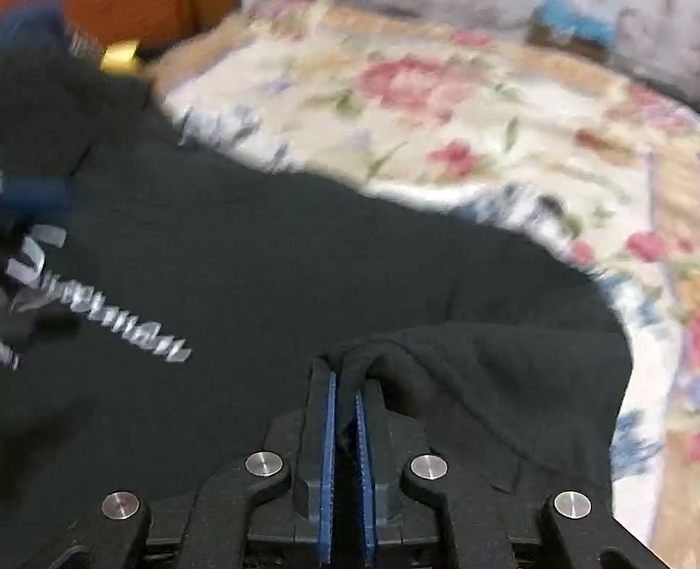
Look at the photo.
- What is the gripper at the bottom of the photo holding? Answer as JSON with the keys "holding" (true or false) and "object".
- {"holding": true, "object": "black cloth garment"}
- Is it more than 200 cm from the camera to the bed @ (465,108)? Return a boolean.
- False
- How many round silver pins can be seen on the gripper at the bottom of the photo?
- There are four round silver pins.
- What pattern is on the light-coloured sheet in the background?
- It has a floral pattern with pink and red flowers and green leaves.
